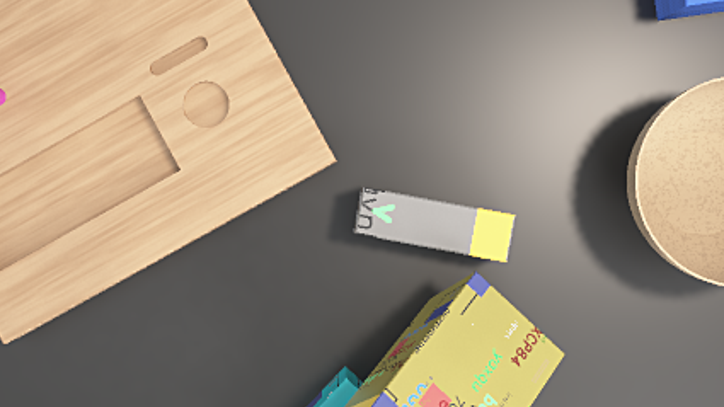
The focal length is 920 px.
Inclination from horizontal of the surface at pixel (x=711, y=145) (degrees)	0 deg
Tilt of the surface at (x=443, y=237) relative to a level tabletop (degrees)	0 deg
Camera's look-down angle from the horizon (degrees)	88 deg
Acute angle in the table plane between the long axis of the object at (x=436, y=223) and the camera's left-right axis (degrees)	11 deg
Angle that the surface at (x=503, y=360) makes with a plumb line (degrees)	60 deg
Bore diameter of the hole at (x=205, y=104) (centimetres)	2 cm
